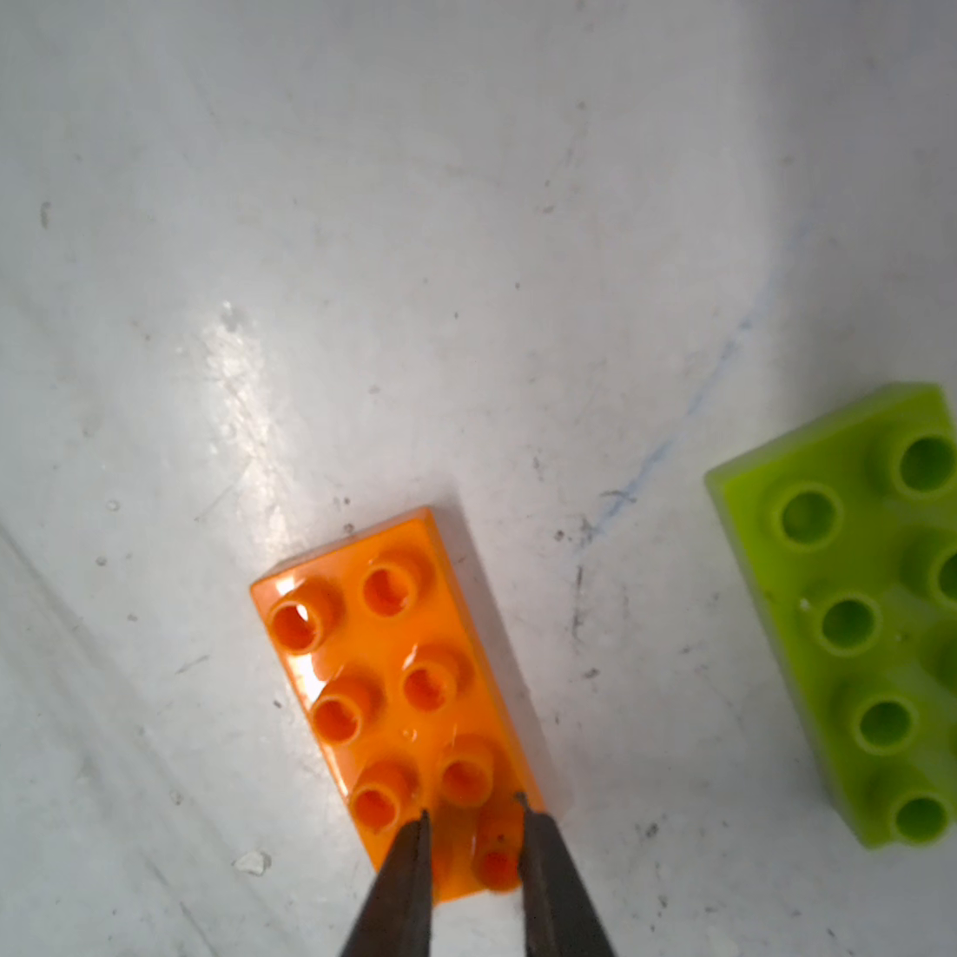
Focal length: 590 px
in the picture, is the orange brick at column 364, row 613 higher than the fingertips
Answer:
Yes.
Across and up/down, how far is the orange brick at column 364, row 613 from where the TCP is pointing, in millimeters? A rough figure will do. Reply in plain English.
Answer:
You'd go 19 mm left and 33 mm up.
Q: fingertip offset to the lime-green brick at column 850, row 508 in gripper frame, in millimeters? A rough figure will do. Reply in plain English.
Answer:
The move is 53 mm right, 52 mm up and 14 mm forward.
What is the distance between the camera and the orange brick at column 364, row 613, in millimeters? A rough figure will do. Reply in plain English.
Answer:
Maybe 94 mm.
